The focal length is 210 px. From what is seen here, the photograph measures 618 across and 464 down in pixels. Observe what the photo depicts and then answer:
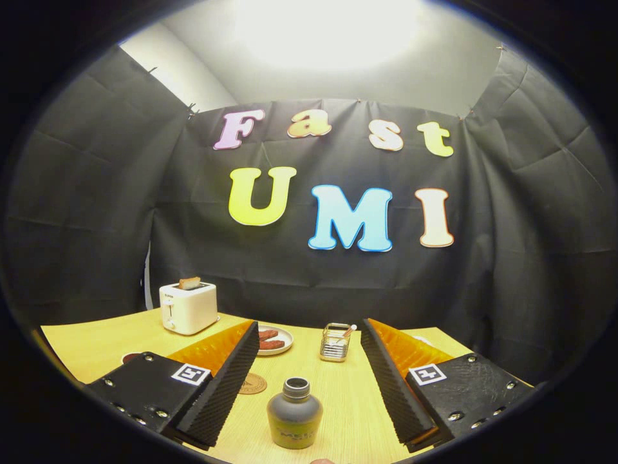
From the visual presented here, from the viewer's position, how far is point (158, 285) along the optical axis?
95.2cm

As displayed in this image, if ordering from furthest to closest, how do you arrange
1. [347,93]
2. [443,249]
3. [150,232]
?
[347,93]
[150,232]
[443,249]

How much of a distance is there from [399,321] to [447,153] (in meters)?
0.954

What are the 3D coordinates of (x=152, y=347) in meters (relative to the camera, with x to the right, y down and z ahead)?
(-0.430, 0.351, 0.362)

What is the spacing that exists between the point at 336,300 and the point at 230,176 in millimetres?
835

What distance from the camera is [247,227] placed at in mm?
913

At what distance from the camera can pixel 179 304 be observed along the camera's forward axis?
0.495 meters

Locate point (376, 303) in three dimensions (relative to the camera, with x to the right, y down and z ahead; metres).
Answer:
(0.263, 0.317, 0.753)

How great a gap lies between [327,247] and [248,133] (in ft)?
2.826

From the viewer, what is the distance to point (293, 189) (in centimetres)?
91.5

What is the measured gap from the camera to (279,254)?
2.828 ft

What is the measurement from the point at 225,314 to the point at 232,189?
662mm

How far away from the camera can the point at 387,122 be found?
36.67 inches

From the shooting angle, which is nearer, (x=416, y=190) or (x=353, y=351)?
(x=353, y=351)

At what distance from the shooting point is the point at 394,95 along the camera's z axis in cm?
182.8

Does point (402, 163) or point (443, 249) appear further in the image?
point (402, 163)

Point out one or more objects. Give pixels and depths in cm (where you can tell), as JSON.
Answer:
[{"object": "plate", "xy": [281, 336], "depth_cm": 59.7}, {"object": "white toaster", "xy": [188, 307], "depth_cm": 50.9}, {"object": "wooden table", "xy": [87, 347]}, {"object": "glass cup", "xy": [335, 343]}, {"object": "round cork coaster", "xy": [253, 383], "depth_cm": 32.1}, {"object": "grey bottle", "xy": [295, 412]}]

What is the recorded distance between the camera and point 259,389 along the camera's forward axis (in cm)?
30.2
